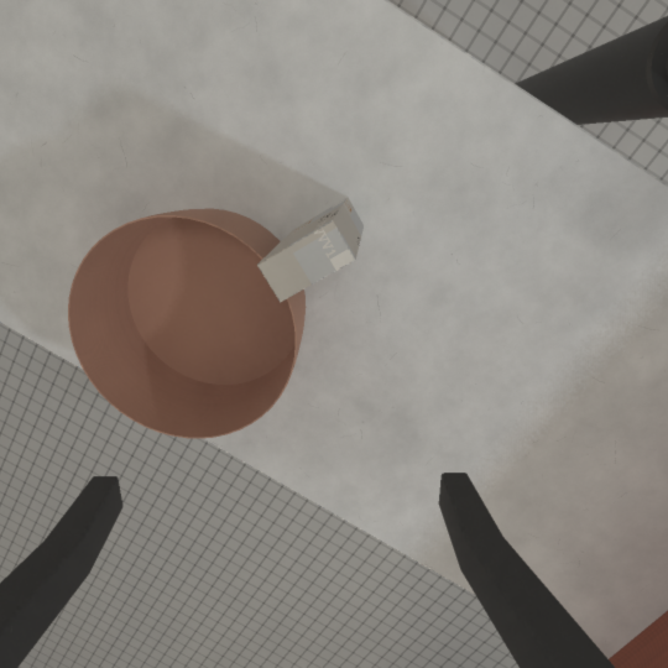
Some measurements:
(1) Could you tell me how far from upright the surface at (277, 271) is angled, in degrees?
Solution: 90
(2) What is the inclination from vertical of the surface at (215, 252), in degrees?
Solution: 90
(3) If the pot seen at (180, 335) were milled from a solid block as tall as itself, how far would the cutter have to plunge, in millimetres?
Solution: 110
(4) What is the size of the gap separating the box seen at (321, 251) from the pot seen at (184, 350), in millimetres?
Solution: 10
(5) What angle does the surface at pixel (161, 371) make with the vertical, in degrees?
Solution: 6
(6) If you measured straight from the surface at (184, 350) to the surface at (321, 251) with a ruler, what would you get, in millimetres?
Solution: 296
